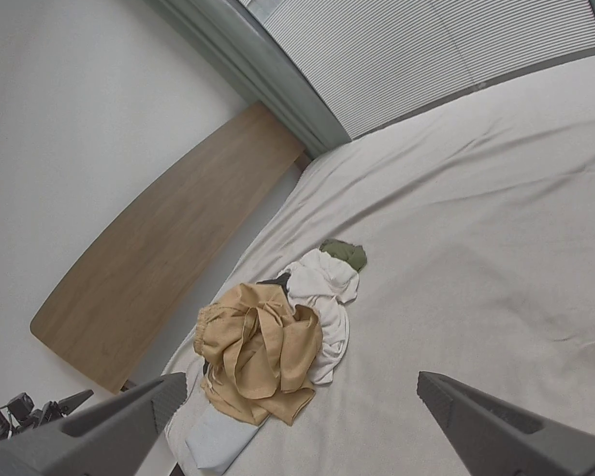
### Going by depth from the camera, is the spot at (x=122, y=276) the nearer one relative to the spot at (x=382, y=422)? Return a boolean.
false

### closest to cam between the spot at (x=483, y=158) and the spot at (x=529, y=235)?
spot at (x=529, y=235)

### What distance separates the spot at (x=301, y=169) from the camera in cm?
151

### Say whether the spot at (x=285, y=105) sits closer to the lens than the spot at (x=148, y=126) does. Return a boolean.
false

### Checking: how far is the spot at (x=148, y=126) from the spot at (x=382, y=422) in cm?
130

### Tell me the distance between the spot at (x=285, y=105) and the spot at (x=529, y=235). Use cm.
124

